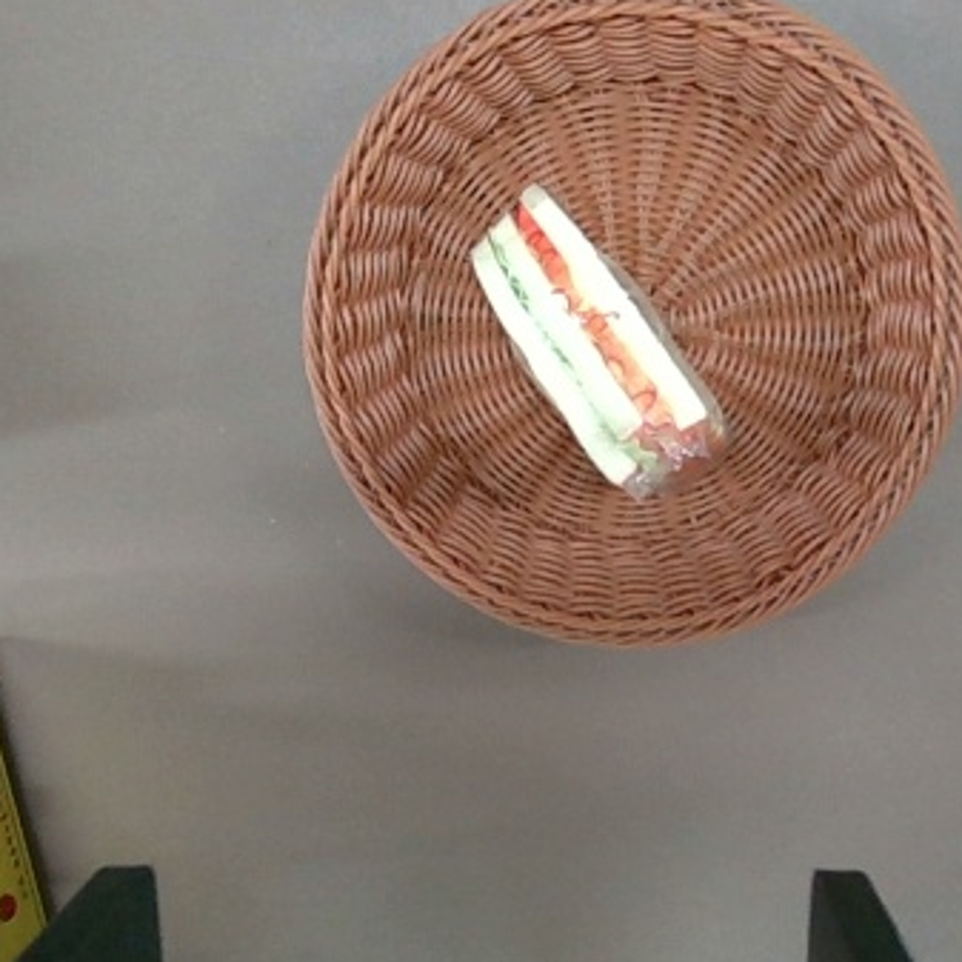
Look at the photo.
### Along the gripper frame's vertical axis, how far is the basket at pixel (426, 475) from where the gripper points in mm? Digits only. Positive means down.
-17

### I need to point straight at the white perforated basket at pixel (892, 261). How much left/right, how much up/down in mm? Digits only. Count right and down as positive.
White perforated basket not found

